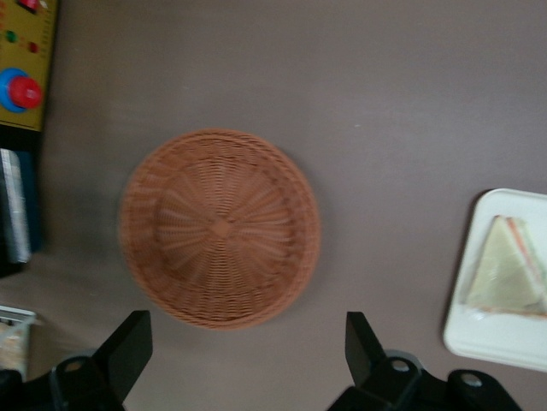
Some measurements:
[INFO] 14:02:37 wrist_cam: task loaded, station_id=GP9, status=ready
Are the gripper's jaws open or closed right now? The gripper is open, with a wide gap between its two black jaws.
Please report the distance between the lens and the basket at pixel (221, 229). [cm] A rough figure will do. The camera is 52cm from the basket at pixel (221, 229).
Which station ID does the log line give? GP9
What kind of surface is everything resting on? Everything is resting on a plain, smooth grey-brown surface.
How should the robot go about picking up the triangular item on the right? It should grip it gently by its sides, since it looks soft and could be squashed.
